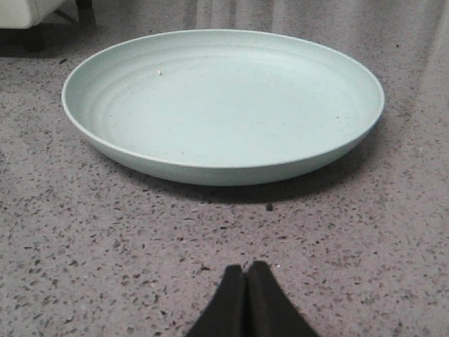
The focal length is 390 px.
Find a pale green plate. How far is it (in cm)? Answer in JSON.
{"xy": [200, 107], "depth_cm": 27.9}
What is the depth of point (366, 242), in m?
0.187
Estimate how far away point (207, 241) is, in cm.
18.3
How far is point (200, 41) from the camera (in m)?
0.337
